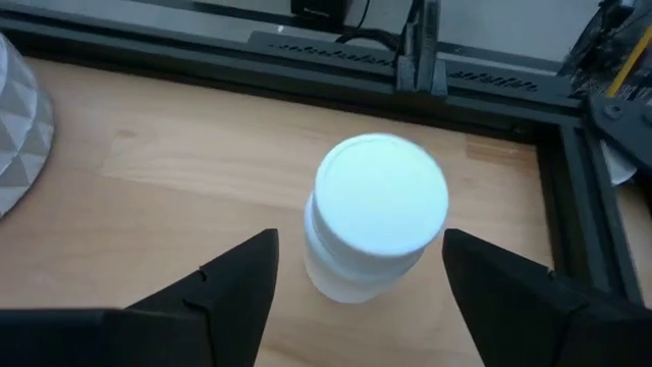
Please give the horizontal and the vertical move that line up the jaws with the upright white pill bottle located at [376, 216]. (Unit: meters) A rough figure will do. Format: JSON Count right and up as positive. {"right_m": 0.00, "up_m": 0.02}
